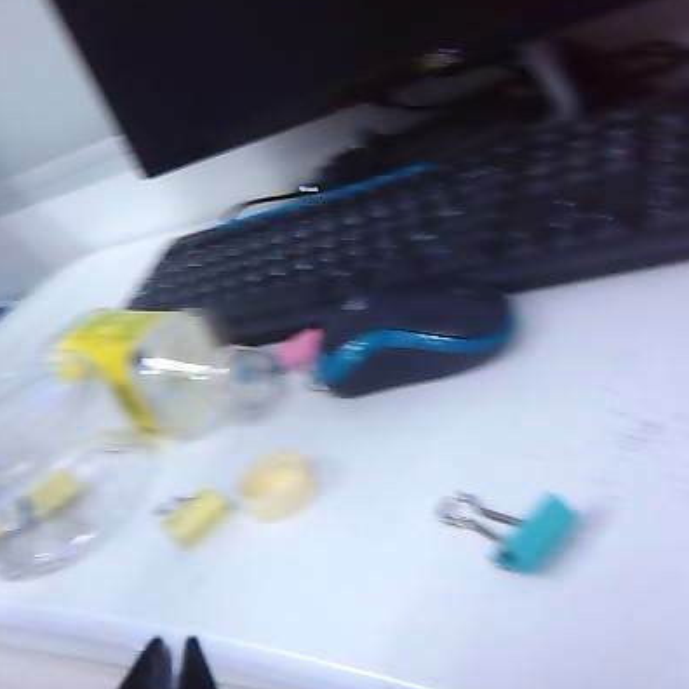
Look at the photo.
Q: Relative to the blue mouse at (392, 338), where is the teal-blue clip at (535, 538) along the camera's left/right, up/down and forward/back axes?
A: right by 2.4 cm, then down by 6.2 cm, then back by 10.9 cm
Q: The teal-blue clip remains still. In the picture, must the black keyboard at (670, 178) travel down or up to get to it?
A: down
Q: Which is it for the teal-blue clip to reach the black keyboard at (670, 178): farther from the camera, or closer to it?
A: farther
Q: In this photo, with respect to the black keyboard at (670, 178), does the teal-blue clip appear left or right?
A: left
Q: Is the blue mouse too wide to fit in a gripper that opens to 8 cm? (Y/N)
A: N
